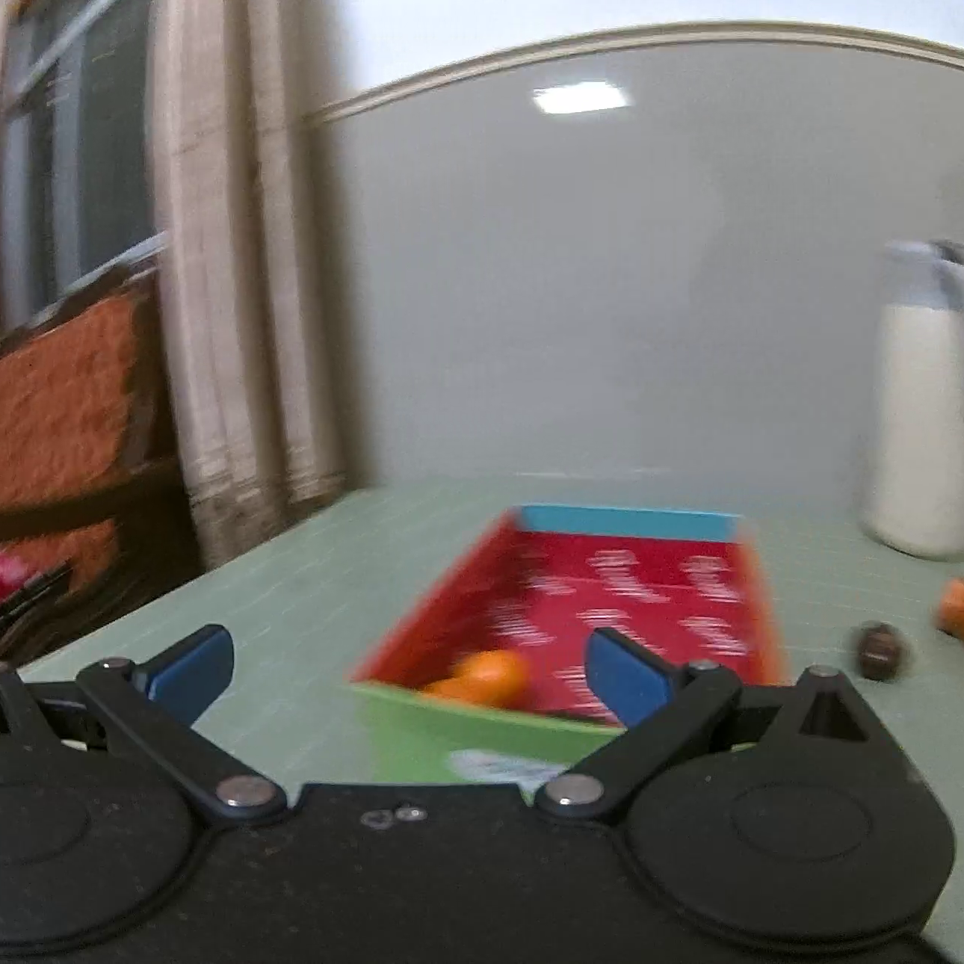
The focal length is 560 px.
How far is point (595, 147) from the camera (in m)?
0.503
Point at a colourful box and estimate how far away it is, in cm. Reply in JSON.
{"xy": [677, 581], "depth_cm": 36.4}
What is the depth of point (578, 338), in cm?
58.0
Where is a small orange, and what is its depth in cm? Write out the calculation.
Location: (498, 675)
Edge pixels: (457, 678), (529, 678)
Span in pixels = 529 − 457 = 72 px
Actual span ≈ 3.5 cm
Distance = focal length × actual span / span in pixels = 560 × 3.5 / 72 = 27.2 cm
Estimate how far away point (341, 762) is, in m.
0.240
